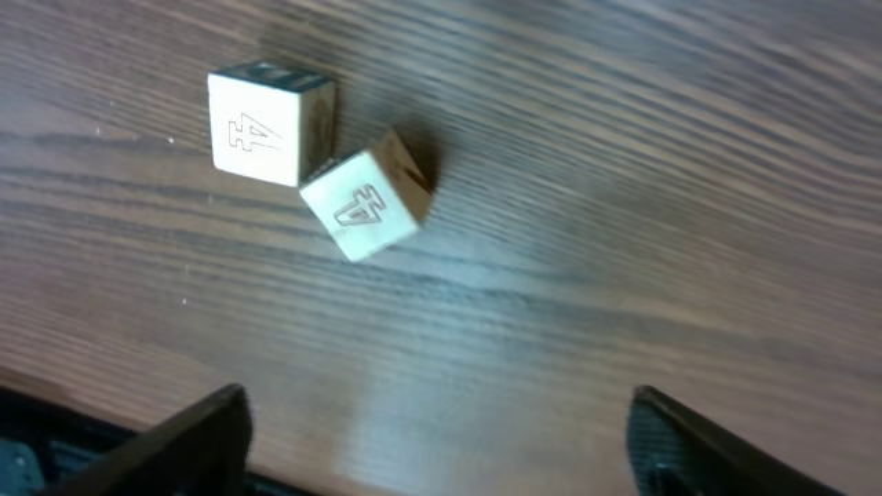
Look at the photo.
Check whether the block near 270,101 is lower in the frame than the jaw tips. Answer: No.
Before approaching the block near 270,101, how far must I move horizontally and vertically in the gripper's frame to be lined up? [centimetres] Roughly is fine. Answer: The gripper should go 5 centimetres left and 6 centimetres up.
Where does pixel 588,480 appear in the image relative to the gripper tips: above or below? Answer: In the image, pixel 588,480 is below the gripper tips.
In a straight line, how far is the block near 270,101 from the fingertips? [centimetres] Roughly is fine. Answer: My estimate: 10 centimetres.
